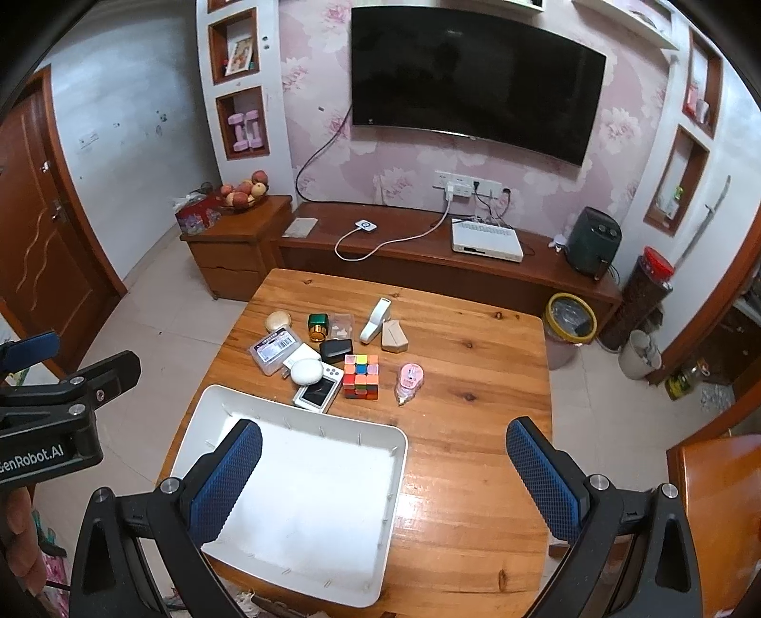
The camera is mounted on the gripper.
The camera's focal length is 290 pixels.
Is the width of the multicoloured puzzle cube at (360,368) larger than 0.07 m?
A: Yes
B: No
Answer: B
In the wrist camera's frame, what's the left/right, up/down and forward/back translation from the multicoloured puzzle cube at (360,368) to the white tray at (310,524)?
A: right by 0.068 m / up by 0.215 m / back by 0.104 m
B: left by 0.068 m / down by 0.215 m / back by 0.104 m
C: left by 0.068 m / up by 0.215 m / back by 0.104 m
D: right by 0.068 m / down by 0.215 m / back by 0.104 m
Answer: B
